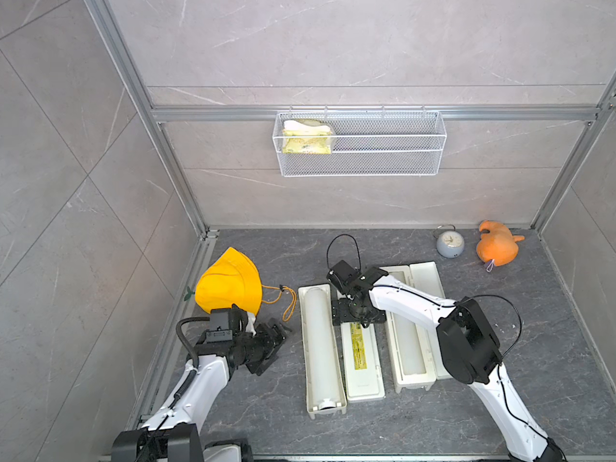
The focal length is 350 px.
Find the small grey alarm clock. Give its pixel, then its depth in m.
(450, 243), 1.132 m
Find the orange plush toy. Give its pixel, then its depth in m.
(498, 245), 1.077 m
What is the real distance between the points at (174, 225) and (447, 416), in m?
0.954
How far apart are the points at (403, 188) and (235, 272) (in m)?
0.599
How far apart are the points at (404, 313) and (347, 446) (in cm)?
36.2
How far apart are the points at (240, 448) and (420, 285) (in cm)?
59.0
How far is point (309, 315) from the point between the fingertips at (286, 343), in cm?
10.4
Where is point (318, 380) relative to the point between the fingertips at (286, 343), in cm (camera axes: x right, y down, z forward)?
8.4, 7.7, -4.1
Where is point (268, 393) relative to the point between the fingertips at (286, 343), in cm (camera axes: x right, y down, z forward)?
-4.4, 12.3, -0.3
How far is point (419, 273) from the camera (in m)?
1.013
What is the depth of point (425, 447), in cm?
79.6
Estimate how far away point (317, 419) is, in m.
0.829
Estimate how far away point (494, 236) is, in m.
1.094
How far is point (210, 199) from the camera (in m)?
1.185
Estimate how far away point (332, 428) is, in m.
0.819
